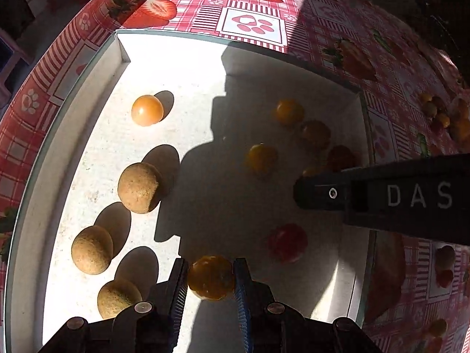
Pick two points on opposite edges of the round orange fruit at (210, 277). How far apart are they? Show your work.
Physical size ≈ 2.3 cm
Endpoints: (210, 255), (211, 300)
Size in pixels = √((211 − 210)² + (300 − 255)²) = 45 px
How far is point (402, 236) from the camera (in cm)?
14.9
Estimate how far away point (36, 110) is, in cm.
11.9
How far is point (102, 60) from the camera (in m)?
0.131
